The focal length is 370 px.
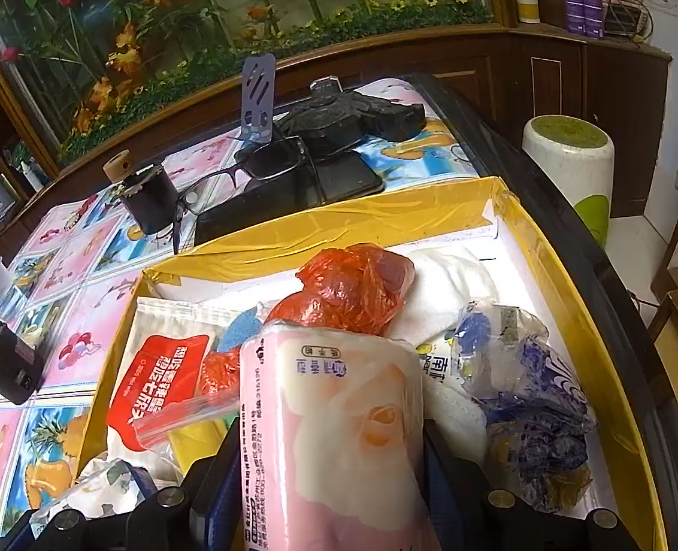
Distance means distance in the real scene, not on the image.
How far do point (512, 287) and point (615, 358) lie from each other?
6.6 centimetres

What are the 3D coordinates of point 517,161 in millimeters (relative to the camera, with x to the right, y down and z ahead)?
(150, -101, 277)

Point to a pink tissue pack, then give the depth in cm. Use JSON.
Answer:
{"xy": [336, 456], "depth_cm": 7.7}

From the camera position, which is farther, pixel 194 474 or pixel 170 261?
pixel 170 261

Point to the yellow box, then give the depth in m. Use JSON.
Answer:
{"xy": [544, 254], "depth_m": 0.146}

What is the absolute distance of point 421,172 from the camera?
0.958 feet

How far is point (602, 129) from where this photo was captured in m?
0.96

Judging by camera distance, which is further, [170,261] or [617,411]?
[170,261]

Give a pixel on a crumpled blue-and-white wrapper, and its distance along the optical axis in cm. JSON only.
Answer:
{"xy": [527, 389], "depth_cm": 9.9}

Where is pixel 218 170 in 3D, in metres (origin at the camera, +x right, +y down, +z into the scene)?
(-0.142, -0.129, 0.415)

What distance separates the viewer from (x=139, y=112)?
112.7 cm

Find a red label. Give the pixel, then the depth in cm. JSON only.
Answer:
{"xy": [156, 384], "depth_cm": 15.6}

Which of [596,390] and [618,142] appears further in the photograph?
[618,142]

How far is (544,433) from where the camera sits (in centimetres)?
9.0

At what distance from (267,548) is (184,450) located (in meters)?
0.06

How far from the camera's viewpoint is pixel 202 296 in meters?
0.23

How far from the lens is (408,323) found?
6.40 inches

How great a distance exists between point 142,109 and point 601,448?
4.852 ft

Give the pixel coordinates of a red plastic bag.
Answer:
(354,282)

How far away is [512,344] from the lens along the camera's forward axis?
113 mm

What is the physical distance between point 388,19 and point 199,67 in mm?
651

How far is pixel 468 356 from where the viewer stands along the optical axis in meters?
0.12
